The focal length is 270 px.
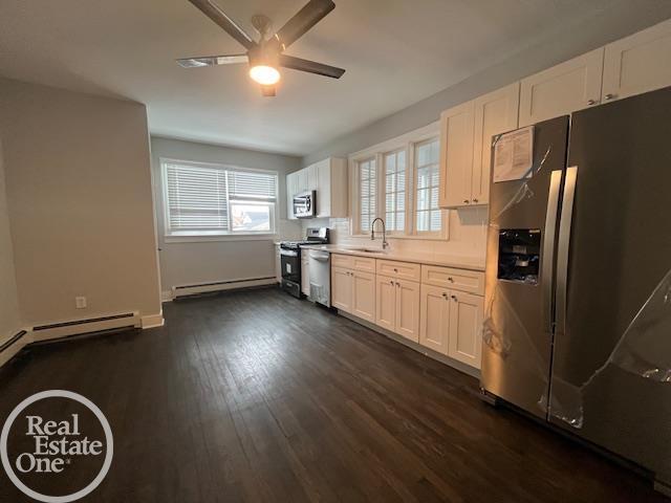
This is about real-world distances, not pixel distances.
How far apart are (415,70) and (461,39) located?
1.64ft

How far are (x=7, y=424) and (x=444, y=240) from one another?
3718mm

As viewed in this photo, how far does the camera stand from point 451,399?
6.40 ft

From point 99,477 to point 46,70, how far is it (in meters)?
3.44

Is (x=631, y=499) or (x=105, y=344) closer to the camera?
(x=631, y=499)

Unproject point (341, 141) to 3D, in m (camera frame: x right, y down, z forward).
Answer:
(0.10, -1.88, 4.62)

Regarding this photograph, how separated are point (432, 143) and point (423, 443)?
2.95 metres

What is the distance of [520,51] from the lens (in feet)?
7.48

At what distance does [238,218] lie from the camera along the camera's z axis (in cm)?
534

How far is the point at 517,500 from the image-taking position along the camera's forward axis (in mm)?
1229

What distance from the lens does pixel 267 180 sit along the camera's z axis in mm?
5609

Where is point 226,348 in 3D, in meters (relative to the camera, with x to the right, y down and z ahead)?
(-1.13, 1.01, 2.79)

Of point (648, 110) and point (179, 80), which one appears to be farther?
point (179, 80)

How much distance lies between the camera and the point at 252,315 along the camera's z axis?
3.82 m

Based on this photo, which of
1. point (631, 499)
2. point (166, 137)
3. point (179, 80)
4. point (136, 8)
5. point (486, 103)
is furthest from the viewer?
point (166, 137)

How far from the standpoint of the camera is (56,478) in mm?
1360

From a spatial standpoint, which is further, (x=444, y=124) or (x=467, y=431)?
(x=444, y=124)

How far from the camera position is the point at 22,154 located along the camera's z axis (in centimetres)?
279

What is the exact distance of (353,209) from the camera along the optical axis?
435 centimetres

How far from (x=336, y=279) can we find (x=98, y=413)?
2.64 meters

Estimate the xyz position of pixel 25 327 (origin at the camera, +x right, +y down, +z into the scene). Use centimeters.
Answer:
(-332, 81, 289)

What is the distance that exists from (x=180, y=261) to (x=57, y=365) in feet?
8.00

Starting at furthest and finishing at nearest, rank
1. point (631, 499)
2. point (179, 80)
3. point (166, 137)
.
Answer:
1. point (166, 137)
2. point (179, 80)
3. point (631, 499)
